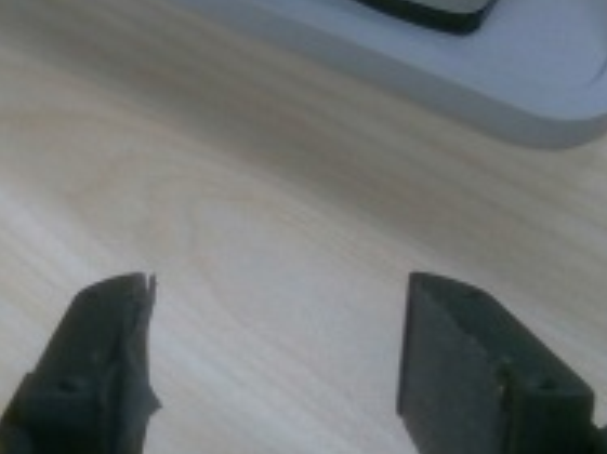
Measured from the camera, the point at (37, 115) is 7.9 inches away.
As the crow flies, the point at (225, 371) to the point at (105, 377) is 3.7 inches.
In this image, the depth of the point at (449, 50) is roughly 7.8 inches.
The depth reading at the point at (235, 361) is 6.6 inches.
